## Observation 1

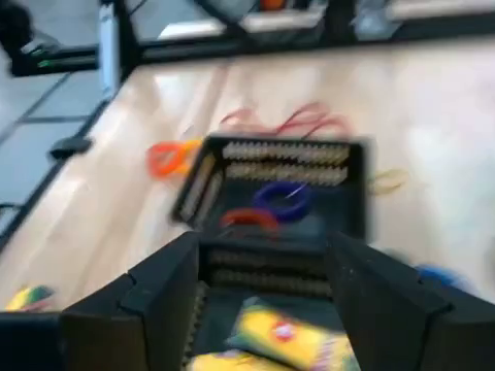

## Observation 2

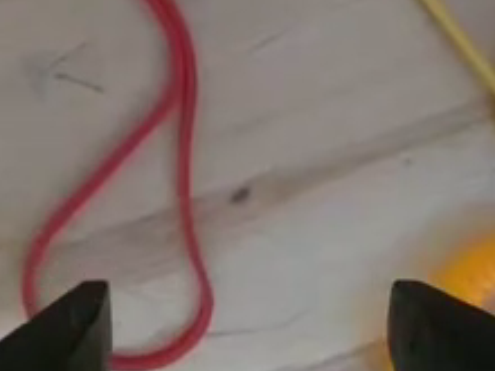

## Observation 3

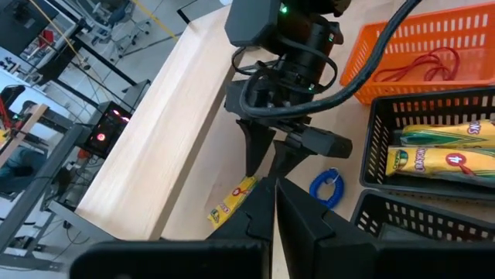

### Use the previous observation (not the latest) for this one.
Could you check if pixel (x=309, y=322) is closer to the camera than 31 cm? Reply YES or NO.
YES.

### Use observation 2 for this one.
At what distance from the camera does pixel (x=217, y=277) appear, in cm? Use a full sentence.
The depth of pixel (x=217, y=277) is 14.3 cm.

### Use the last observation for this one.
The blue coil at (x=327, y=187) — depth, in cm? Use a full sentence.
The range from the camera to the blue coil at (x=327, y=187) is 32.5 cm.

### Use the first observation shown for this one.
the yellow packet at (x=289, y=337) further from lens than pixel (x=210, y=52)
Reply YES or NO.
NO.

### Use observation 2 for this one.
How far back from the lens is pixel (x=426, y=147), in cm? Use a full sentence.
The depth at pixel (x=426, y=147) is 14.2 cm.

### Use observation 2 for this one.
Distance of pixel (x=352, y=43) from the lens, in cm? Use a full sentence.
The distance from the camera to pixel (x=352, y=43) is 13.0 cm.

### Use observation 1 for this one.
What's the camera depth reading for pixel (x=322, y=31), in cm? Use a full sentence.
Along the camera's viewing axis, pixel (x=322, y=31) is 54.1 cm out.

